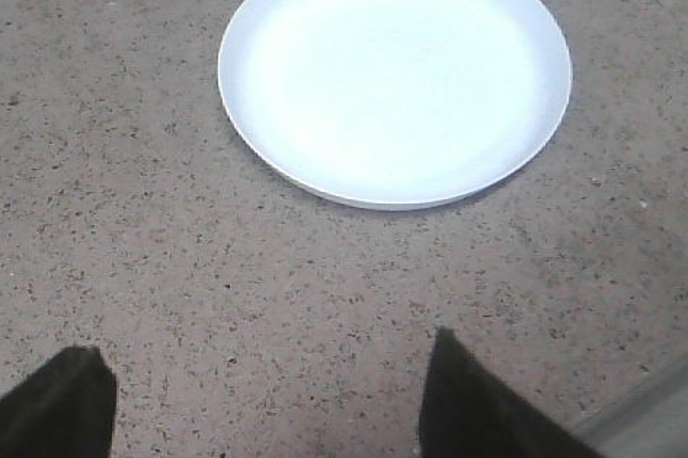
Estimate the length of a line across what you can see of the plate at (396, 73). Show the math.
Actual size ≈ 18.3 cm
Opposite edges: (216, 76), (572, 76)
Size in the image = 572 − 216 = 356 px
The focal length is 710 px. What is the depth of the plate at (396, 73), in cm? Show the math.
Distance from the camera = focal length × actual size / size in the image = 710 × 18.3 / 356 = 36.5 cm
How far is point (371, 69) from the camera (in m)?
0.395
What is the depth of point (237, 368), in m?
0.318
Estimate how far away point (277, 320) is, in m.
0.329
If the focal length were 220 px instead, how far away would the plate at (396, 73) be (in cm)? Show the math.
Distance from the camera = focal length × actual size / size in the image = 220 × 18.3 / 356 = 11.3 cm
